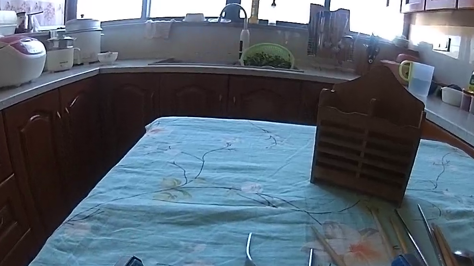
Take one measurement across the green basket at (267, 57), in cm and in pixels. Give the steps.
Physical span ≈ 30.9 cm
Edge pixels: (243, 53), (294, 57)
Apparent span = sqrt((294 - 243)^2 + (57 - 53)^2) = 51 px
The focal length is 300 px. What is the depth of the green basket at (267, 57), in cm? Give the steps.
Distance = focal length * physical span / apparent span = 300 * 30.9 / 51 = 181.8 cm
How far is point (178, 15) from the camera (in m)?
1.907
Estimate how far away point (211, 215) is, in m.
0.352
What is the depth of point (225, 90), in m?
1.467
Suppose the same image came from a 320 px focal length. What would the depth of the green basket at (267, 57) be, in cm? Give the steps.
Distance = focal length * physical span / apparent span = 320 * 30.9 / 51 = 193.9 cm
